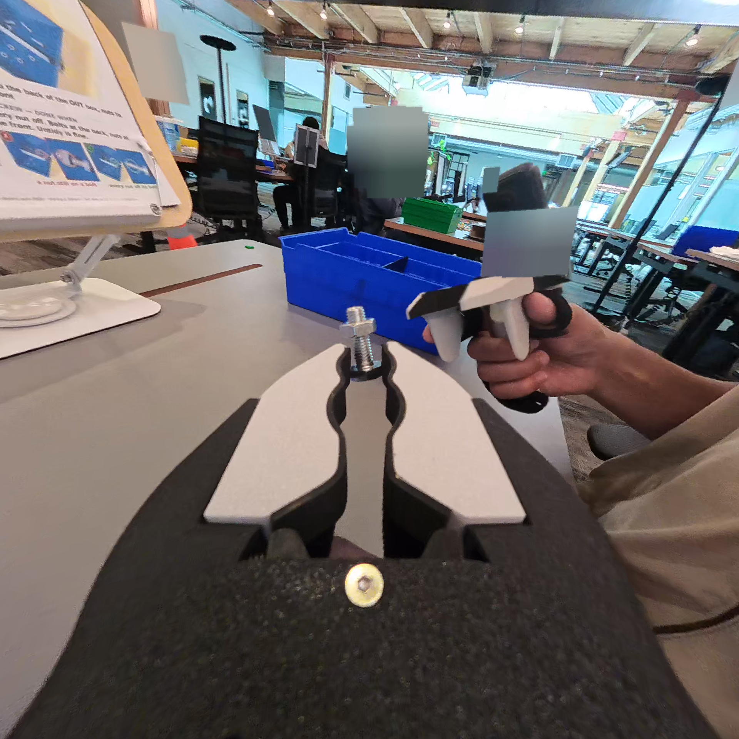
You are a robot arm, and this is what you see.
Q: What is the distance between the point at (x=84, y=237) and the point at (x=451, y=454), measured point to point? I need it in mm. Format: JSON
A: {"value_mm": 3871}
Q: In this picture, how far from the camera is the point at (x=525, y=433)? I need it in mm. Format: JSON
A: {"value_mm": 331}
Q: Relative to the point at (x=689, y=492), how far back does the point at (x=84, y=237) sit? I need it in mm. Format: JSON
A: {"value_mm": 2515}
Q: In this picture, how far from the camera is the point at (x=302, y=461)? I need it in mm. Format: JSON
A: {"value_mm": 74}
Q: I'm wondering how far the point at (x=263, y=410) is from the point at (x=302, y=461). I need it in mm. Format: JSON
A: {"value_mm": 23}
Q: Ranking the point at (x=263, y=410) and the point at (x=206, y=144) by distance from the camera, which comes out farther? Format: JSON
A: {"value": "point at (x=206, y=144)"}
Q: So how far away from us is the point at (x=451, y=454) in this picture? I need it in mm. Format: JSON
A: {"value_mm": 76}
